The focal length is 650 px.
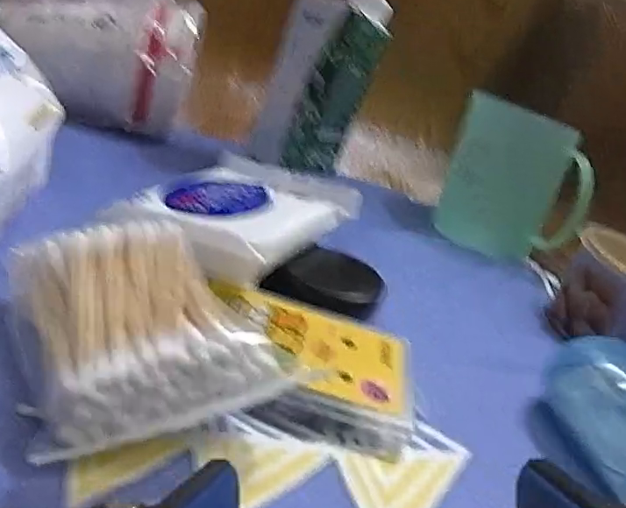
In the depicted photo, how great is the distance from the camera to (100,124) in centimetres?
38.7

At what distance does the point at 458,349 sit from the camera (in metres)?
0.292

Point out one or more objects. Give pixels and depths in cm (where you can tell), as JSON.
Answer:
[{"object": "yellow packet", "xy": [346, 359], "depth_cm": 23.3}, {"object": "small white pad pack", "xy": [232, 210]}]

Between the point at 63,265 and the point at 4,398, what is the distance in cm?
4.4

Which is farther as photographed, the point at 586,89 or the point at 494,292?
the point at 586,89

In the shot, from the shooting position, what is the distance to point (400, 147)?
0.541 meters

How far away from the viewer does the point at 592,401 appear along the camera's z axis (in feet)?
0.811

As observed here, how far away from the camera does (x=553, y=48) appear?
0.514 meters

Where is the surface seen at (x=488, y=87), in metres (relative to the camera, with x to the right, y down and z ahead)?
(0.150, -0.148, 0.544)

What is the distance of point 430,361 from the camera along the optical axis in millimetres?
275

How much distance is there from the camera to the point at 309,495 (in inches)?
7.15

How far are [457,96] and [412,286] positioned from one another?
0.266m

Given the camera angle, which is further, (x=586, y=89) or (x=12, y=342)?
(x=586, y=89)

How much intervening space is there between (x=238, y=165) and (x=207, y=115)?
0.138 meters

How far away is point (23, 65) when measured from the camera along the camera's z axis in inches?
9.90

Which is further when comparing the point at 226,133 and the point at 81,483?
the point at 226,133

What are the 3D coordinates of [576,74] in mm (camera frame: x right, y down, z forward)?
(220, -158, 514)

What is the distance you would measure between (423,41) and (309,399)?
389 mm
